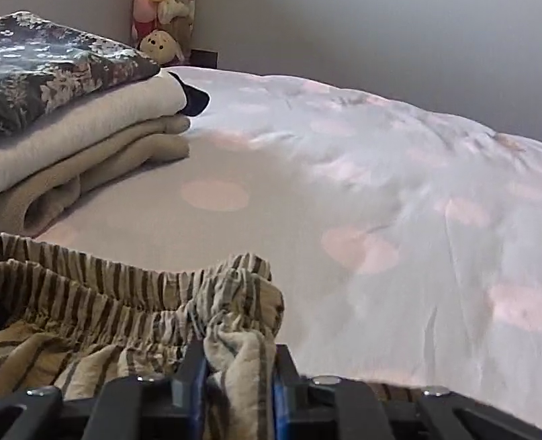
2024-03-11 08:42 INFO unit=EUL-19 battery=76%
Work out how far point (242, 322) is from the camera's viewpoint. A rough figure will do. Point (242, 322) sits about 138 mm away.
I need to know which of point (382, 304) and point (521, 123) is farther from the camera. point (521, 123)
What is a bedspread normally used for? It is used to cover a bed.
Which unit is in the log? EUL-19
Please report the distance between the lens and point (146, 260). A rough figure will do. About 371 mm.
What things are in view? Striped garment, folded fabrics, bedspread, soft toys, gripper, wall
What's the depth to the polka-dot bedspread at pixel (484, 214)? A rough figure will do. 538 mm from the camera.
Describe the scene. A black gripper is holding the gathered waistband of a striped garment above a bed with a spotted cover. A stack of folded fabric items sits on the left side of the bed. Soft toys are visible in the background near a plain grey wall.
